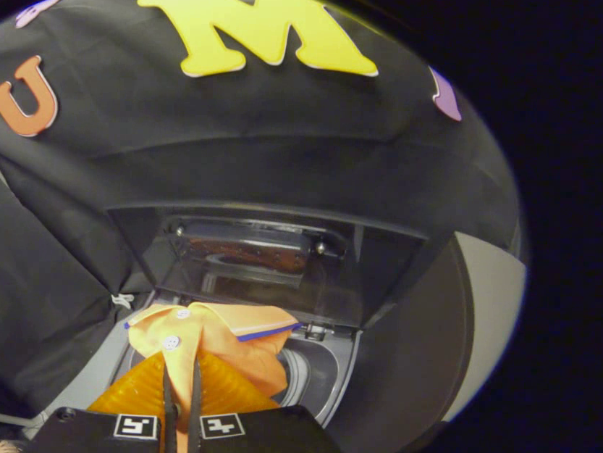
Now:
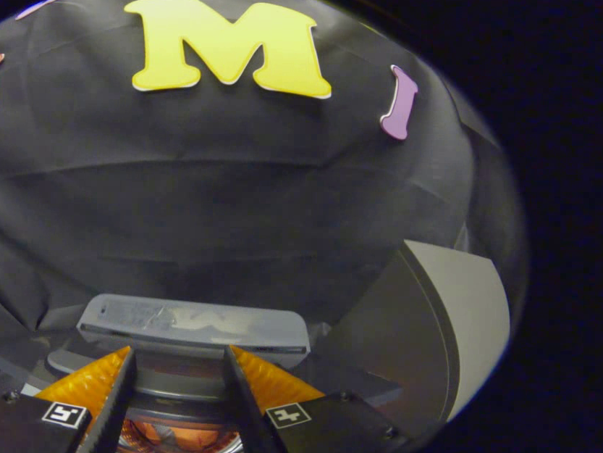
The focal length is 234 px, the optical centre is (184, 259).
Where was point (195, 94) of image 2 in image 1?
[246, 76]
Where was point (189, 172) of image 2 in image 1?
[259, 148]
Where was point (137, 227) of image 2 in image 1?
[217, 198]
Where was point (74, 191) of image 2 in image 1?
[153, 168]
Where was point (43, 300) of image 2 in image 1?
[127, 265]
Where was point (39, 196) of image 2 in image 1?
[119, 173]
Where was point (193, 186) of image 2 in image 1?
[265, 160]
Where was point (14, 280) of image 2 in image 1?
[100, 248]
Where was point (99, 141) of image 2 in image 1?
[169, 123]
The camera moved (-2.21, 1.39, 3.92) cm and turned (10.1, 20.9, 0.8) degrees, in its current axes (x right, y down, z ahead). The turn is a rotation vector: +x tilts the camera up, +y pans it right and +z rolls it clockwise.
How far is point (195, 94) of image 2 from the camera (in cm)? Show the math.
Same point in image 1: (246, 76)
Lens distortion: too large to triangulate
Depth by eye ≈ 30.5 cm
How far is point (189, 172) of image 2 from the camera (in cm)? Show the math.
Same point in image 1: (259, 148)
Lens distortion: too large to triangulate
Depth by eye ≈ 44.1 cm
